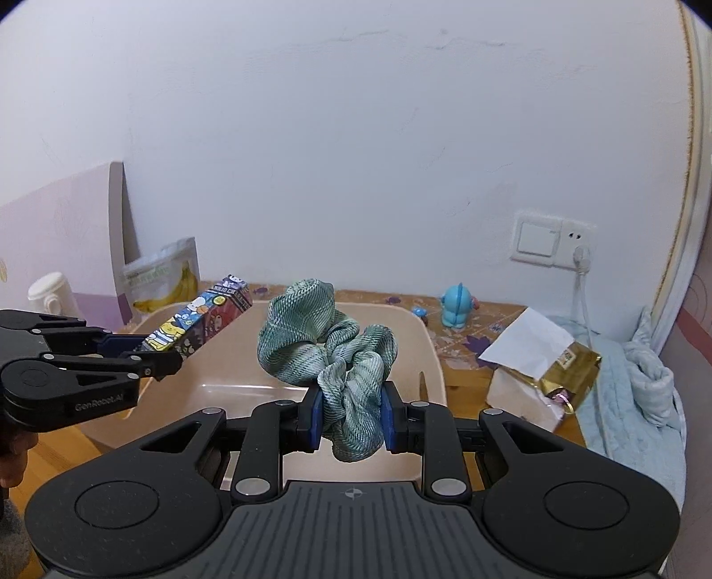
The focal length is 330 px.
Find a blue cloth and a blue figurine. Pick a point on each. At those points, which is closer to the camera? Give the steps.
Blue cloth: at (616, 429), depth ≈ 34.7 cm
Blue figurine: at (458, 302), depth ≈ 48.5 cm
Comparison: 34.7 < 48.5
Answer: blue cloth
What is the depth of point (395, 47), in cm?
38.8
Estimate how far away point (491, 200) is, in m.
0.494
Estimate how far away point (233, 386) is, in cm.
39.1
